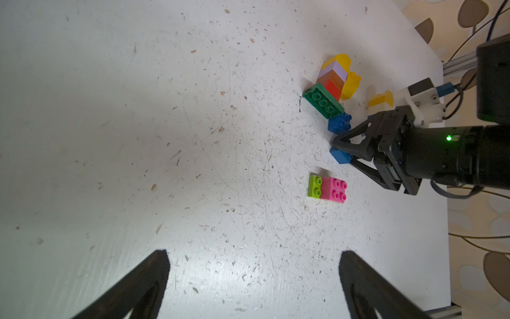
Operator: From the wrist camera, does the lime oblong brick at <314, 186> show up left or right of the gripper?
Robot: Right for the lime oblong brick at <314, 186>.
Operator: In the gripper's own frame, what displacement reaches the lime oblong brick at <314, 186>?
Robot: The gripper should go 9.3 cm right, 6.9 cm down and 16.4 cm forward.
